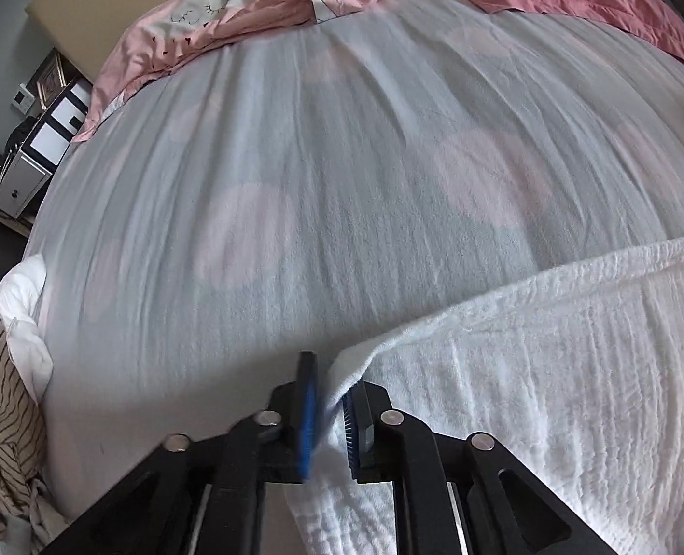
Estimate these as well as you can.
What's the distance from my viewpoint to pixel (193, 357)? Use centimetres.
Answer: 14.6 cm
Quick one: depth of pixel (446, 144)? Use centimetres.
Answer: 15.5 cm
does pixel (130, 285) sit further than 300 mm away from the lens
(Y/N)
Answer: N
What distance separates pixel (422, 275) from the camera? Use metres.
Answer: 0.132 m
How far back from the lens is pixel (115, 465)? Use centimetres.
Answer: 13.4 cm
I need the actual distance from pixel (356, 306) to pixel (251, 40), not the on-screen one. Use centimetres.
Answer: 40.0 cm
